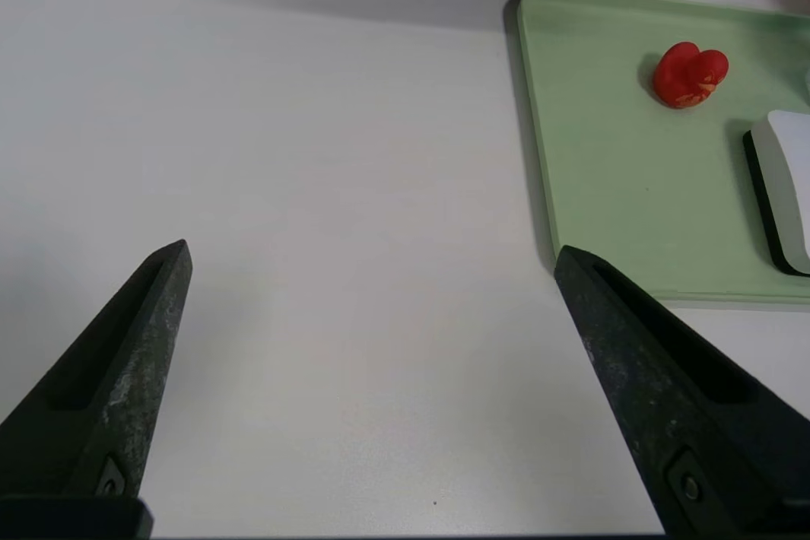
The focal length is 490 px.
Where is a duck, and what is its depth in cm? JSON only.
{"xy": [688, 73], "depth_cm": 36.4}
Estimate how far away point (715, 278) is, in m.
0.341
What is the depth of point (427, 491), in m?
0.269
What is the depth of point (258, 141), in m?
0.328
